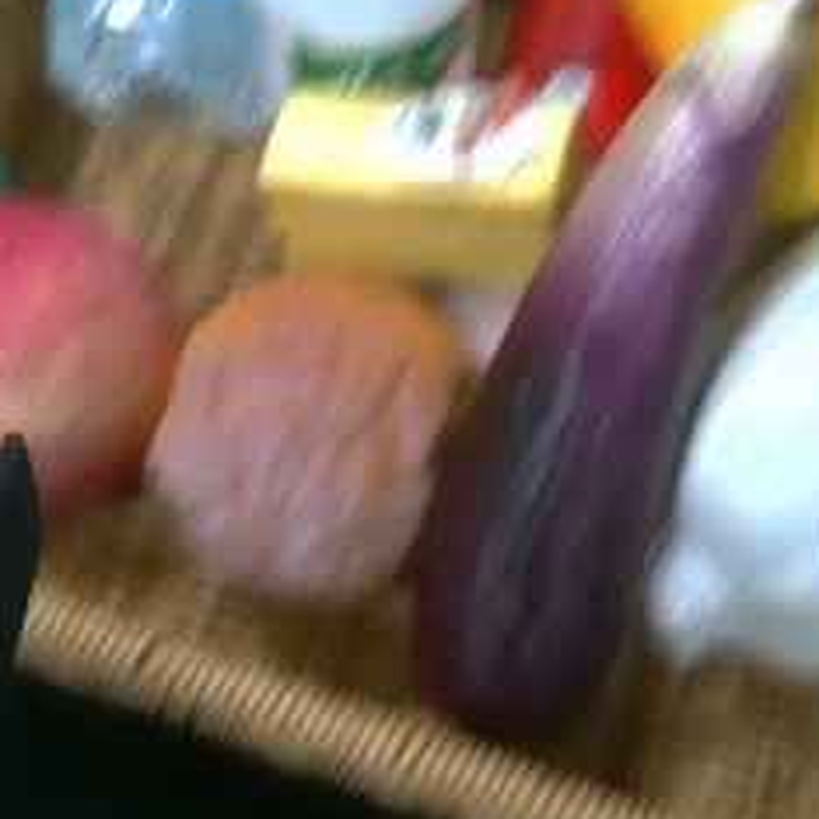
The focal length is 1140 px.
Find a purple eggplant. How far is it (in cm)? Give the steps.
Pixel: (547, 512)
Endpoints: (476, 725), (707, 31)
Apparent size = √((707 − 476)² + (725 − 31)²) = 731 px
Physical size ≈ 14.9 cm
Distance = focal length × physical size ÷ apparent size = 1140 × 14.9 ÷ 731 = 23.2 cm
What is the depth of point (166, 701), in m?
0.294
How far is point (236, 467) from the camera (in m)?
0.234
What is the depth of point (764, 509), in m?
0.233
